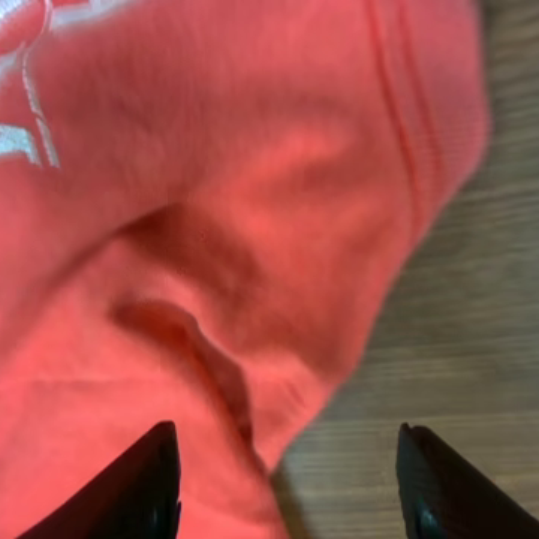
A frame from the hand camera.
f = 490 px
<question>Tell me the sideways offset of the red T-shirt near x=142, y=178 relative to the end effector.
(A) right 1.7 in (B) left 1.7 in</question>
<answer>(B)</answer>
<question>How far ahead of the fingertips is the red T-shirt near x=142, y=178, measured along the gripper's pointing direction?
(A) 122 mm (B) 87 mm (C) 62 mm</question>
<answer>(C)</answer>
